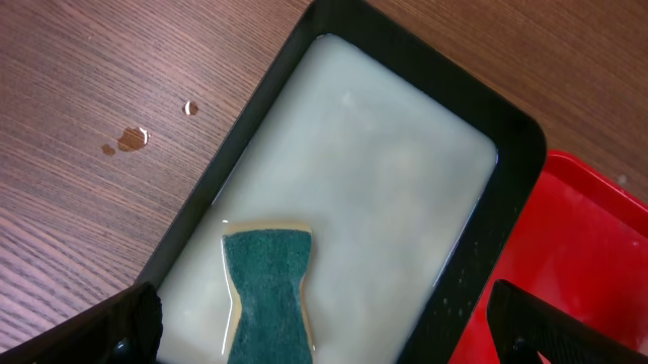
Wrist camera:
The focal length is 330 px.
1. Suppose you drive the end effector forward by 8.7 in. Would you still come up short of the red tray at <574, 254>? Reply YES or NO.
NO
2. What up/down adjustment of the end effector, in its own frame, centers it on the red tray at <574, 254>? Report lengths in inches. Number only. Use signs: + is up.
-4
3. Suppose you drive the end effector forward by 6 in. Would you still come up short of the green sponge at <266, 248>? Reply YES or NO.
NO
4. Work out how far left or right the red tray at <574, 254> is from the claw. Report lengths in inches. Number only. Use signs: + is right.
8
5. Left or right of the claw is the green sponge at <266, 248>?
left
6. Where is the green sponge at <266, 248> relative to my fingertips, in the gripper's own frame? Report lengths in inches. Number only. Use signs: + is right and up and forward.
-1, -2, 3
